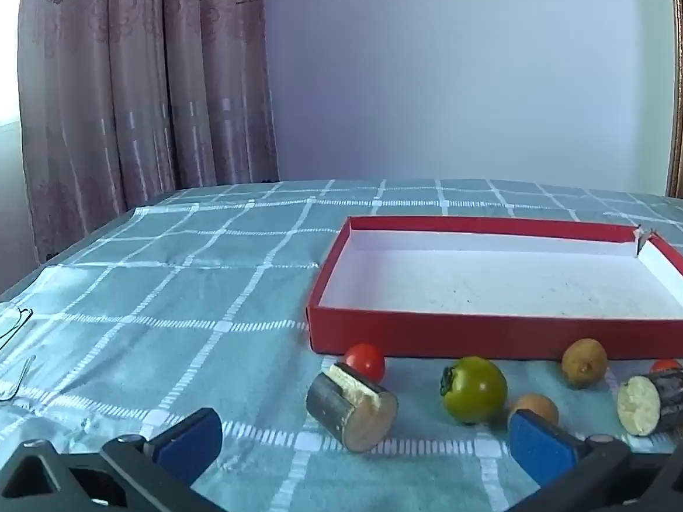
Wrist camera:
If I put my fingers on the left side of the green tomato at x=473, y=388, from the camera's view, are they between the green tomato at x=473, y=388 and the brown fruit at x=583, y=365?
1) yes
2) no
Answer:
2) no
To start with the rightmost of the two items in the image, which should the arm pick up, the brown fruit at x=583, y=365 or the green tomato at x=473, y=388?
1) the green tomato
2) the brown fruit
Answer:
2) the brown fruit
